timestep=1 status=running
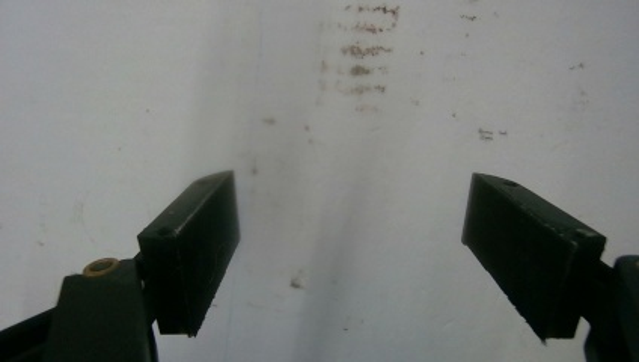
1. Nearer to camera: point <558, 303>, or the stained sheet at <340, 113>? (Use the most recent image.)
Point <558, 303>
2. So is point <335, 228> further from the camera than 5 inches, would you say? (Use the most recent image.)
Yes
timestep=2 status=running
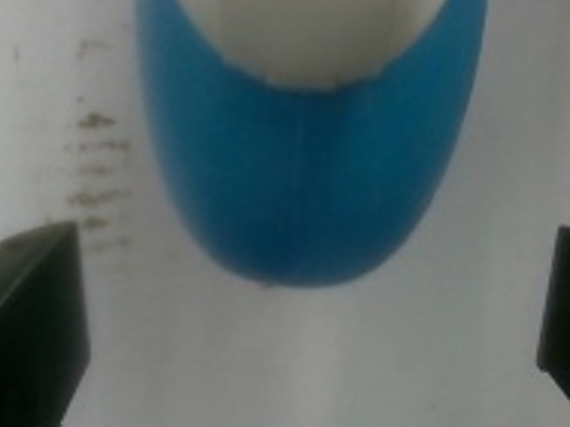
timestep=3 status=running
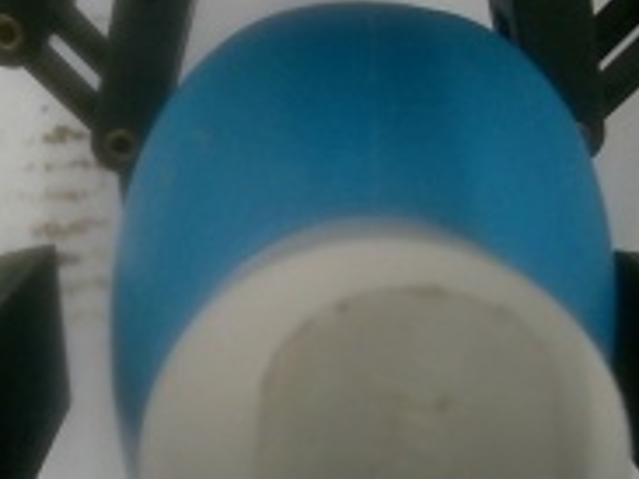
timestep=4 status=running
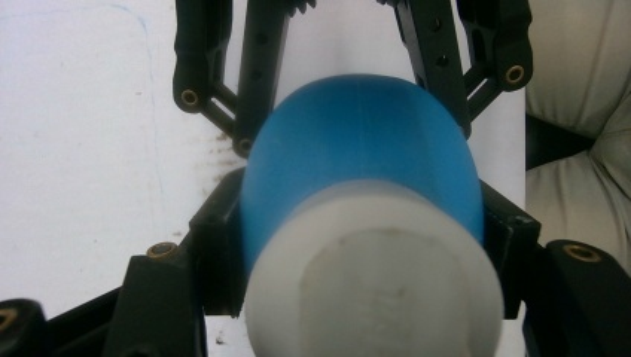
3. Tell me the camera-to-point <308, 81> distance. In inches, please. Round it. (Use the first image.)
About 8 inches
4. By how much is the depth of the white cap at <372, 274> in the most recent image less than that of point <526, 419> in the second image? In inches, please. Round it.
9 inches
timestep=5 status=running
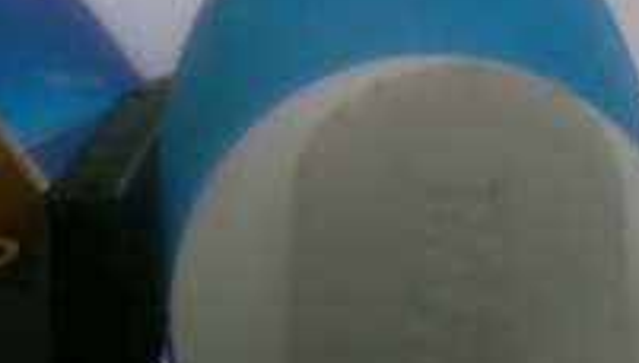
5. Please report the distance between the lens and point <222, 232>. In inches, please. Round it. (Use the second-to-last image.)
About 3 inches
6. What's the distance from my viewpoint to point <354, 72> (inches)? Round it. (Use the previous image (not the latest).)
About 10 inches
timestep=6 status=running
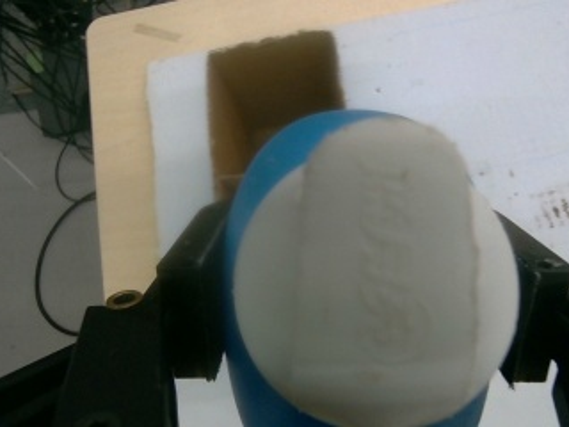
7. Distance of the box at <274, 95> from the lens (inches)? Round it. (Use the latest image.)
About 15 inches
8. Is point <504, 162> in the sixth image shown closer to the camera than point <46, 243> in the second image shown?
No
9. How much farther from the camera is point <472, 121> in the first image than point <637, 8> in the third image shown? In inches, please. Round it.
4 inches
